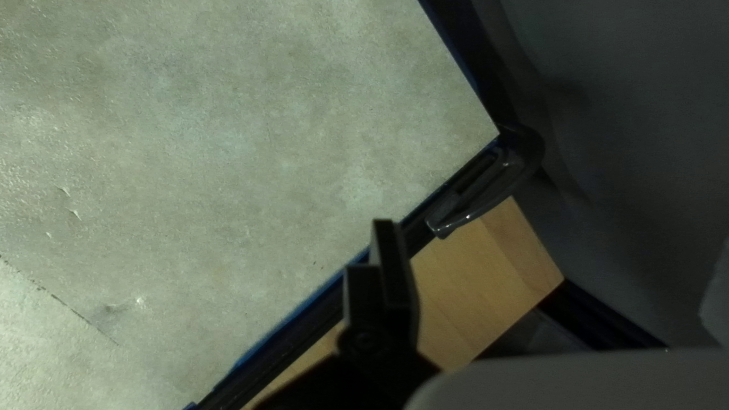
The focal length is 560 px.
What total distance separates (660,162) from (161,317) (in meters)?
0.37

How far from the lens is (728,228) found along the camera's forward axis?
417 millimetres

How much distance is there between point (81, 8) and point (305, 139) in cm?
15.4

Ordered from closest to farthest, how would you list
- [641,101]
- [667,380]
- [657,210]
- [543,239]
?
[667,380], [641,101], [657,210], [543,239]

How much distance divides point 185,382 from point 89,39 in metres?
0.24

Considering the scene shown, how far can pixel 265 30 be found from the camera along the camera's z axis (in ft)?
1.15

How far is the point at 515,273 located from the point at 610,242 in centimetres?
14.7

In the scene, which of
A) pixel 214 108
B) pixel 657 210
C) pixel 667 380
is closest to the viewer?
pixel 667 380

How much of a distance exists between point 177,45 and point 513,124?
0.800ft

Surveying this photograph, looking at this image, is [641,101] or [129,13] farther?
[641,101]

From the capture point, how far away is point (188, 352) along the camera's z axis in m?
0.40

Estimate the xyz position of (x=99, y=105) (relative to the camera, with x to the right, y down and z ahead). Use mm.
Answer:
(-158, -59, 327)

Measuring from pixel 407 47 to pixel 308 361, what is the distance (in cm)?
23.9

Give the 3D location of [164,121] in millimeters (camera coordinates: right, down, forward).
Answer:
(-124, -51, 344)

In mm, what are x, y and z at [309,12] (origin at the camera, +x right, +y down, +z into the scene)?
(-35, -120, 356)

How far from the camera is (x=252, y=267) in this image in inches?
15.60

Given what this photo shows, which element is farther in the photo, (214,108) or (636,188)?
(636,188)

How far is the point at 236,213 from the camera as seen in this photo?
0.38m

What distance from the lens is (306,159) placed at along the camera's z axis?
15.18 inches

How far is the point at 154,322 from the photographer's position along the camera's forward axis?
1.254ft

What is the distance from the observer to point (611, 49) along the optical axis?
0.39m

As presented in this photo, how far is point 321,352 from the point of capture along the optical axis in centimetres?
42.7

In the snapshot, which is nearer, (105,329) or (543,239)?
(105,329)
